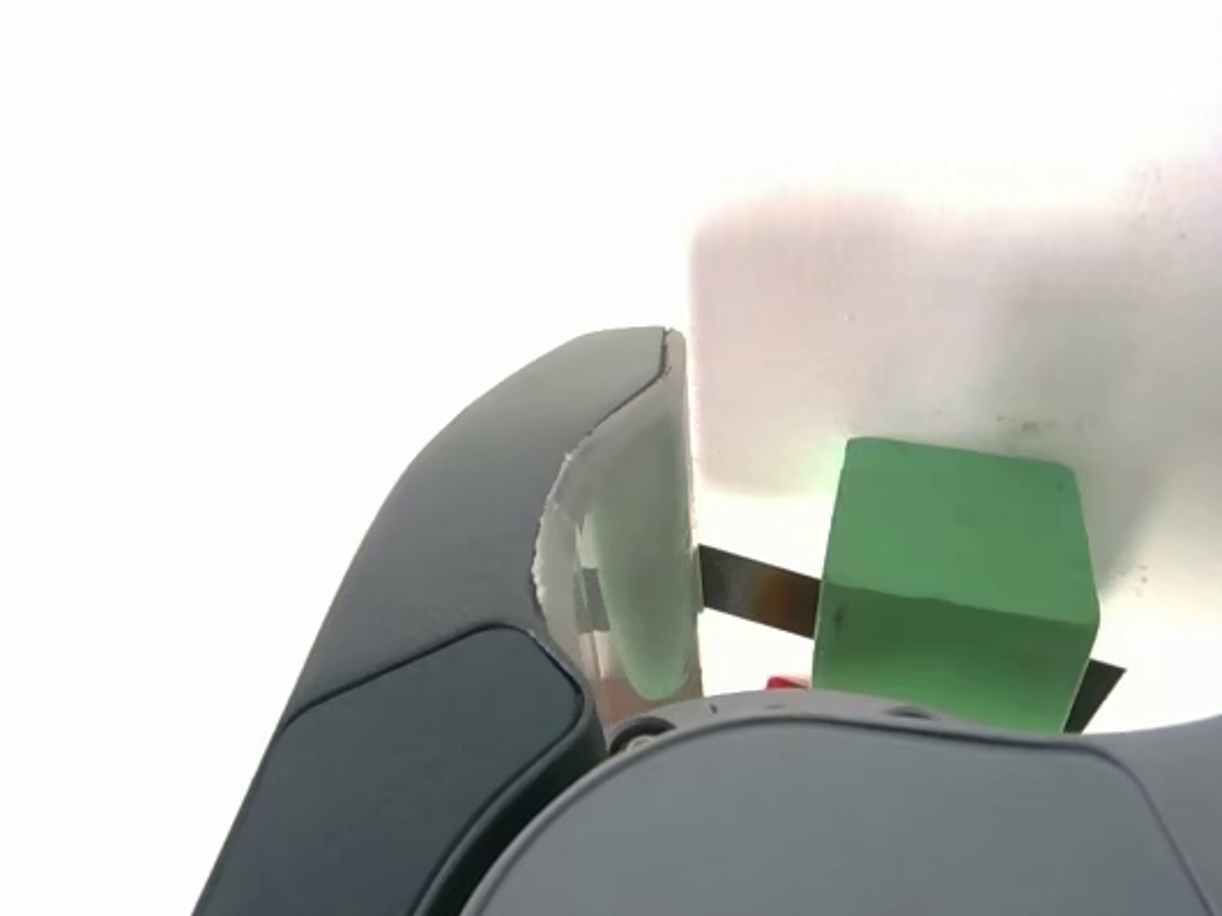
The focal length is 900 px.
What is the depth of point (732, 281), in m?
0.155
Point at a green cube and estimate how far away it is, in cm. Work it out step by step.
Pixel: (953, 581)
Endpoints: (824, 561), (1099, 607)
Size in the image = sqrt((1099 - 824)^2 + (607 - 561)^2) = 279 px
Actual size ≈ 4.0 cm
Distance from the camera = focal length * actual size / size in the image = 900 * 4.0 / 279 = 12.9 cm
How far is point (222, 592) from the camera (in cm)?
24.6
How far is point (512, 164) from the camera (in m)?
0.154
